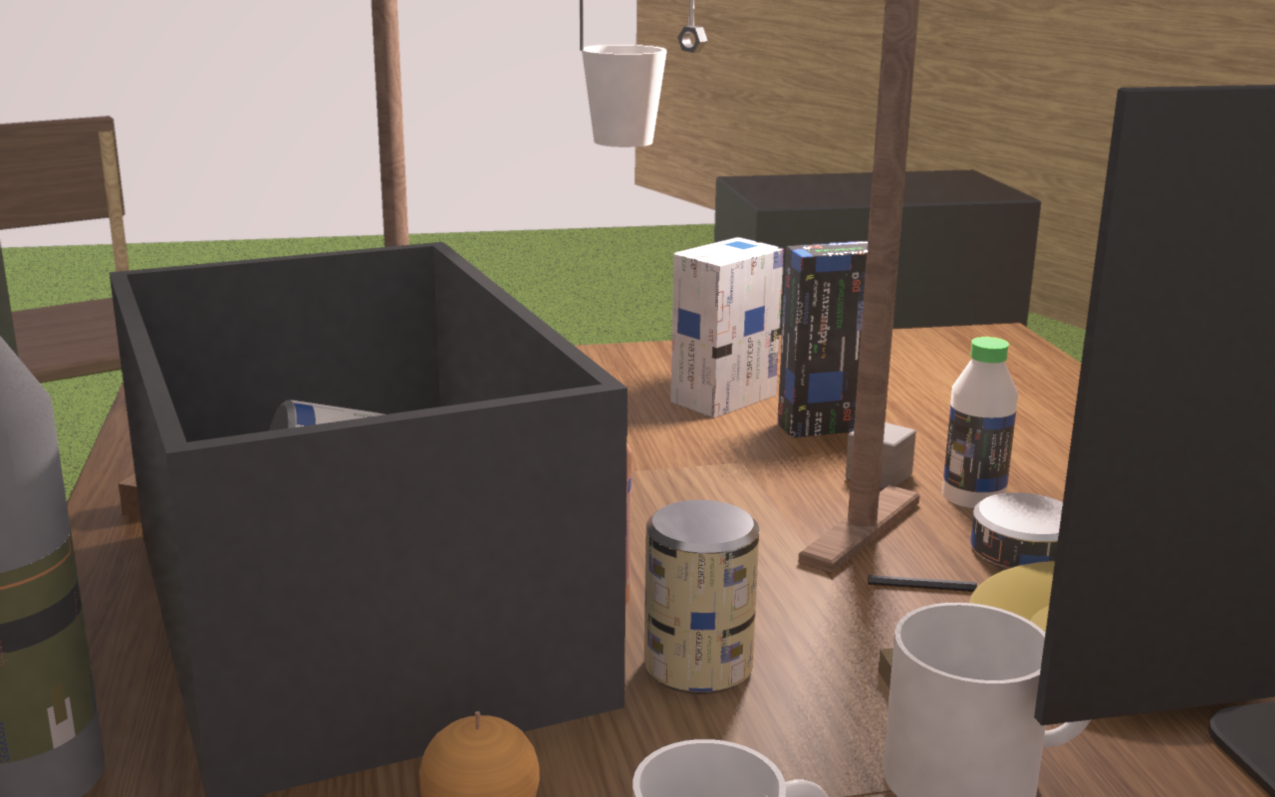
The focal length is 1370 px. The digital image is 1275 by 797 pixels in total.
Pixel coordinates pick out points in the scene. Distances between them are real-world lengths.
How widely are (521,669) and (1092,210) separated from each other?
12.525 ft

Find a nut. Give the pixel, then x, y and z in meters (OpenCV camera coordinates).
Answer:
(685, 41), at (0.038, -0.284, 1.086)

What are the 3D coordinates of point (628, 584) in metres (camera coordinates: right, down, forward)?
(-0.007, 0.137, 1.006)

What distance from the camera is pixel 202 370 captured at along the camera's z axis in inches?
42.16

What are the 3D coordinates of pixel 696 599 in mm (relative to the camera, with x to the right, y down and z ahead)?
(38, 128, 869)

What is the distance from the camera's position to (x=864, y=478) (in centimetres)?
109.7

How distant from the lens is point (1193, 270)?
0.66 meters

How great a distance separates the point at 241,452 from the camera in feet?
2.37

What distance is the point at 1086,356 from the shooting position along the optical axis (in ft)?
2.18

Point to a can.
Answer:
(700, 596)

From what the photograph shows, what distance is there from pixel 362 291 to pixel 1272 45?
3.33 metres

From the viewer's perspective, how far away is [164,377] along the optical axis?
3.479 feet

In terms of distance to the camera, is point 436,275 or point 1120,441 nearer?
point 1120,441

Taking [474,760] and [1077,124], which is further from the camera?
[1077,124]

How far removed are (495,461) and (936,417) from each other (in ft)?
2.31

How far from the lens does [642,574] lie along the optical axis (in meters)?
1.05

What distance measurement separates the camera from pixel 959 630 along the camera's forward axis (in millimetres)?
830

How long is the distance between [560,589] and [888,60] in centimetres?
45.2

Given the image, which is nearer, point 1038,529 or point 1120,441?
point 1120,441
